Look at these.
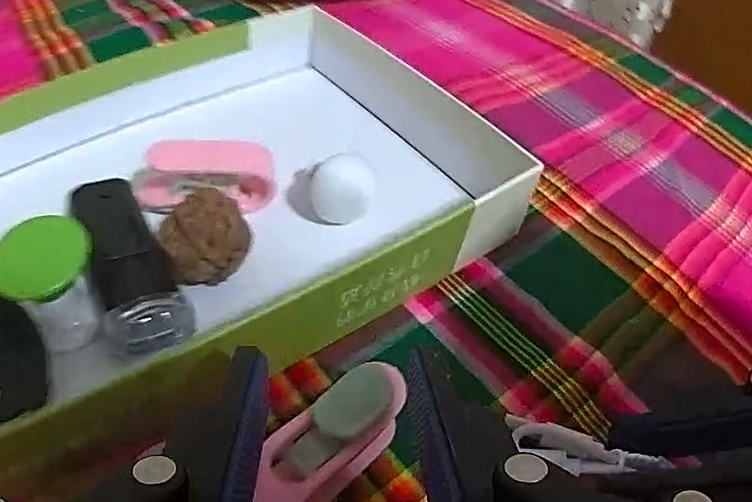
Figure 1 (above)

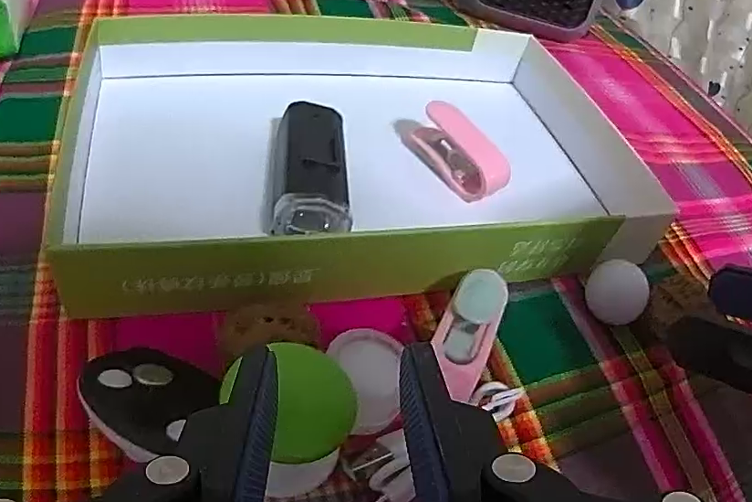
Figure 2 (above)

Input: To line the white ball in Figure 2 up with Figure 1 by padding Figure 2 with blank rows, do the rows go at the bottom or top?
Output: Bottom.
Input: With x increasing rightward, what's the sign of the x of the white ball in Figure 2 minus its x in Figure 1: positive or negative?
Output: Positive.
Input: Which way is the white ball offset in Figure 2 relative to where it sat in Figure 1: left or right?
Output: Right.
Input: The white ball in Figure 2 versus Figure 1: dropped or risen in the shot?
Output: Dropped.
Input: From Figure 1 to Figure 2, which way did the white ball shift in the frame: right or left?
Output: Right.
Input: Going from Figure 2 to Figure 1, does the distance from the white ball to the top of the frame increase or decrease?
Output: Decrease.
